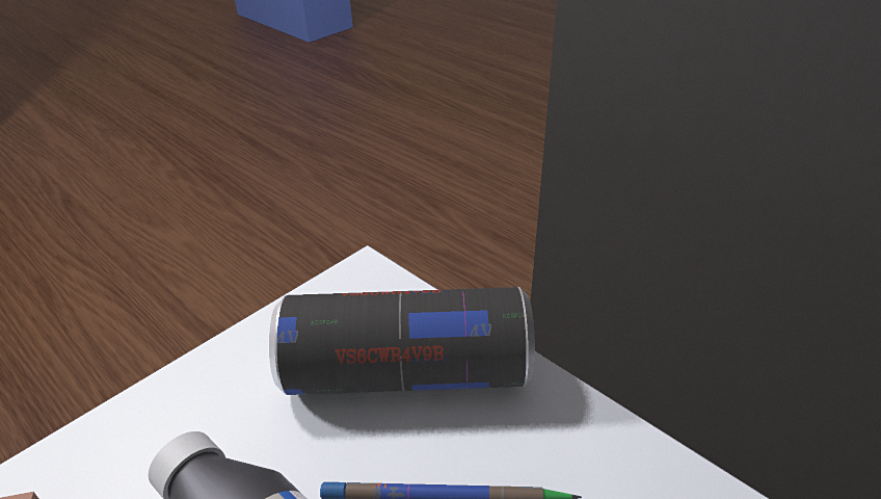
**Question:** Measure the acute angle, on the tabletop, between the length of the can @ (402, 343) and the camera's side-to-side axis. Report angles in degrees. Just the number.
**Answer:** 2

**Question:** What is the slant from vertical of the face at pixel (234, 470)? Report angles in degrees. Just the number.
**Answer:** 57

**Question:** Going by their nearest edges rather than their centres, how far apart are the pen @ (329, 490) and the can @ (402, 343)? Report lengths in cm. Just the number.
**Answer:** 4.6

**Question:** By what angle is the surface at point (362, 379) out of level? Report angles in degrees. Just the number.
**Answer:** 89

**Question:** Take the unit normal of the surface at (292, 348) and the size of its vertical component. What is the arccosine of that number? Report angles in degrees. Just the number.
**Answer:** 49

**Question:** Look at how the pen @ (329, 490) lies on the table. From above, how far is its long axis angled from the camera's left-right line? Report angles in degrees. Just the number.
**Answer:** 2

